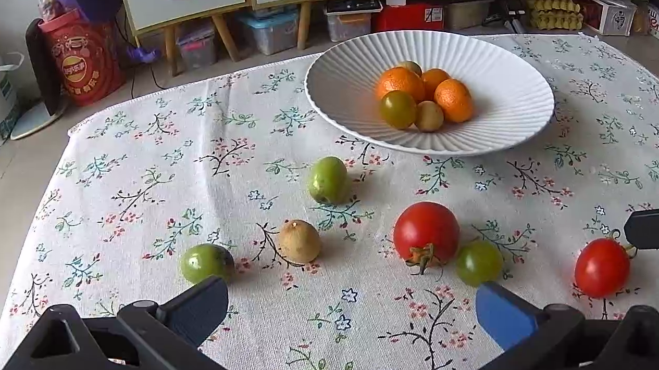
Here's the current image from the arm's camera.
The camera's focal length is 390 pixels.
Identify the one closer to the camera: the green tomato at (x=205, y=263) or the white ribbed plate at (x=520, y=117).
the green tomato
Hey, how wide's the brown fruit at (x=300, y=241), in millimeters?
approx. 28 mm
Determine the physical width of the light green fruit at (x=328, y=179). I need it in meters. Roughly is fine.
approx. 0.03 m
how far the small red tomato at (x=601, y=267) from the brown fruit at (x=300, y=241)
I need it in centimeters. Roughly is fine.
approx. 18 cm
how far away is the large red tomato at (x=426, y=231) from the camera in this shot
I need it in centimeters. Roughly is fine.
approx. 21 cm
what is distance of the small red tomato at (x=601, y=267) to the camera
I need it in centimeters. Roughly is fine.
approx. 19 cm
